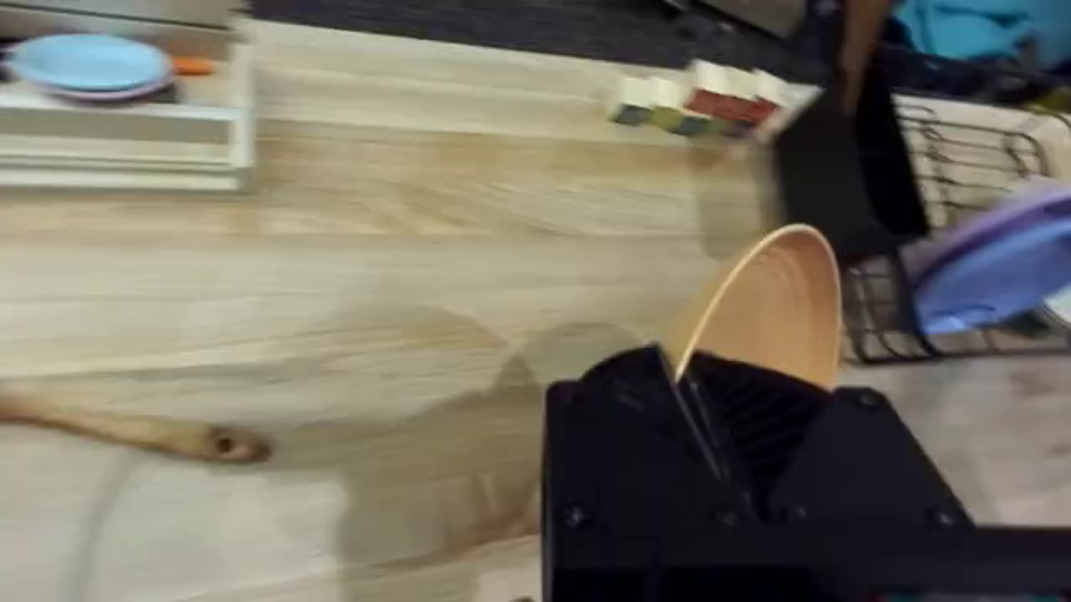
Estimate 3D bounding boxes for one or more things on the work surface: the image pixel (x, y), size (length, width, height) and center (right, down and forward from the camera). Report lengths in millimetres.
1. small wooden block: [707, 84], [35, 34, 61], [141, -184, 562] mm
2. small wooden block: [631, 101], [35, 33, 30], [83, -180, 557] mm
3. small wooden block: [670, 112], [68, 30, 35], [128, -171, 567] mm

